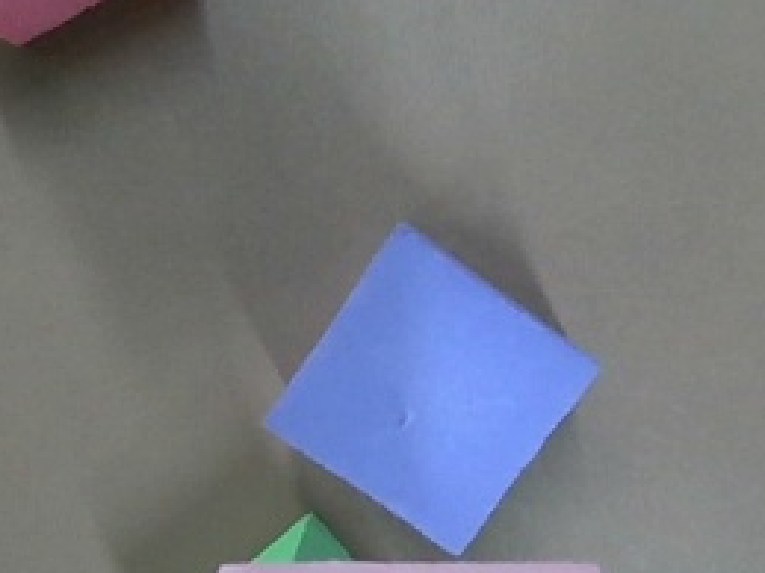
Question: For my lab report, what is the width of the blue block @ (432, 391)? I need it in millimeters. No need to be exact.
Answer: 59 millimeters

